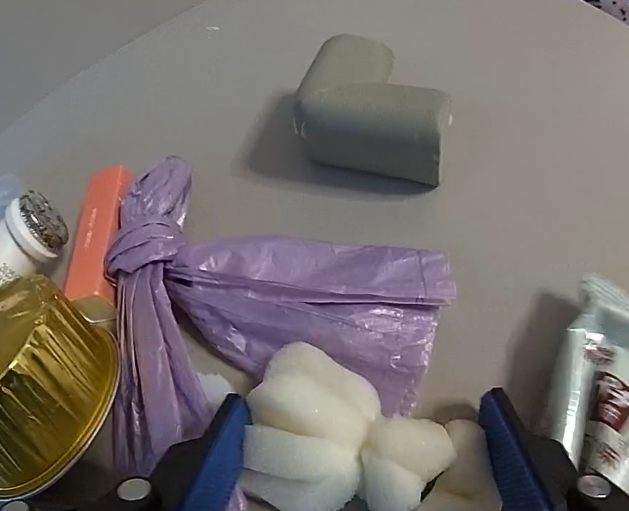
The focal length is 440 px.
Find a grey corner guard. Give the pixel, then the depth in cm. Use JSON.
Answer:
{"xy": [372, 116], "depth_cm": 14.7}

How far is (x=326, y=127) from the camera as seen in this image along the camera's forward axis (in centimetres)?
15.5

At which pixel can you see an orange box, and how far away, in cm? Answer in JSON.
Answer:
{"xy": [99, 231], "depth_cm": 16.2}

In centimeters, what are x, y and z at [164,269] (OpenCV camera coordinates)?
(-5.2, 0.4, 14.7)

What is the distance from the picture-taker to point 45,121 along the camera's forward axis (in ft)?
0.88

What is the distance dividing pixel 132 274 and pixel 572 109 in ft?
0.65

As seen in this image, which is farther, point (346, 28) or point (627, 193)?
point (346, 28)

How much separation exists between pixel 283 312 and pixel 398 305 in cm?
3.6

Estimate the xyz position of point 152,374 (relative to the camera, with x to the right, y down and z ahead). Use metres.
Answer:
(-0.054, 0.038, 0.134)

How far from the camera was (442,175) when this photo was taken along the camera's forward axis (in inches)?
6.46

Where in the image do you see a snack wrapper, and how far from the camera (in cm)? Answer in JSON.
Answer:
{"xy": [617, 382], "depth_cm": 8.9}

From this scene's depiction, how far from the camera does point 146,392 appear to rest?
0.13 metres

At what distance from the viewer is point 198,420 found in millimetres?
123

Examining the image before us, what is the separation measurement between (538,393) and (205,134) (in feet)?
0.60

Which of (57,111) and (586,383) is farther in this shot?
(57,111)

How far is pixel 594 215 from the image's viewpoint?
14.1cm

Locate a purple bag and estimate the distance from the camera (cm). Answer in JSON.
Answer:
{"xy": [293, 296], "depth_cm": 14.1}

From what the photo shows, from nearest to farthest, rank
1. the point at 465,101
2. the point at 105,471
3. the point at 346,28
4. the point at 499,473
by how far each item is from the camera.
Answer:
the point at 499,473, the point at 105,471, the point at 465,101, the point at 346,28

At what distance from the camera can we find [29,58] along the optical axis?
0.26 metres

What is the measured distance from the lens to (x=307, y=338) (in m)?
0.14

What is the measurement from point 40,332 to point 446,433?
119 millimetres
